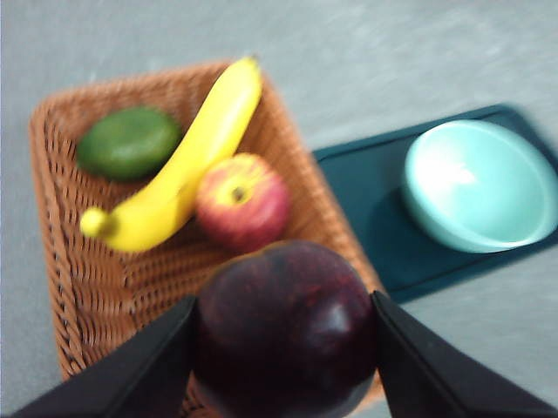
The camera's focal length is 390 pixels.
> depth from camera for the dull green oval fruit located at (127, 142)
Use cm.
31.0 cm
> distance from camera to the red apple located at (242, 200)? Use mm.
278 mm
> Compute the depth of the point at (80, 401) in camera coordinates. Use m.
0.070 m
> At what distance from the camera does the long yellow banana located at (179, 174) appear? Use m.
0.306 m
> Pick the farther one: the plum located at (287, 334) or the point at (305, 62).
the point at (305, 62)
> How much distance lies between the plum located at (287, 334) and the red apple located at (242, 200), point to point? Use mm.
190 mm
